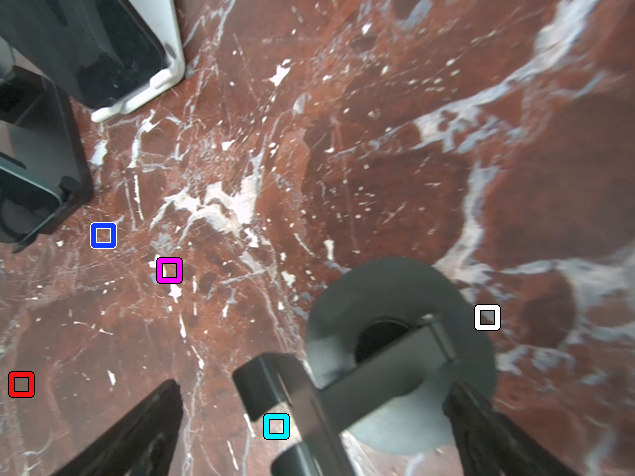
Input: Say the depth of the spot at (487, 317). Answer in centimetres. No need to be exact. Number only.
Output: 12
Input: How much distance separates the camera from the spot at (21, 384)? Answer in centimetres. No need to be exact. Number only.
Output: 22
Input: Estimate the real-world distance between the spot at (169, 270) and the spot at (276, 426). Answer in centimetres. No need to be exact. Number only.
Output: 11
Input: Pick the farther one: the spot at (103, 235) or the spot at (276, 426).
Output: spot at (103, 235)
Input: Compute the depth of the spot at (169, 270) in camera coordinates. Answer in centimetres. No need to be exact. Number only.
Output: 18
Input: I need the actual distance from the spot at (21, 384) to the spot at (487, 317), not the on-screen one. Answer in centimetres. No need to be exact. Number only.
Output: 36
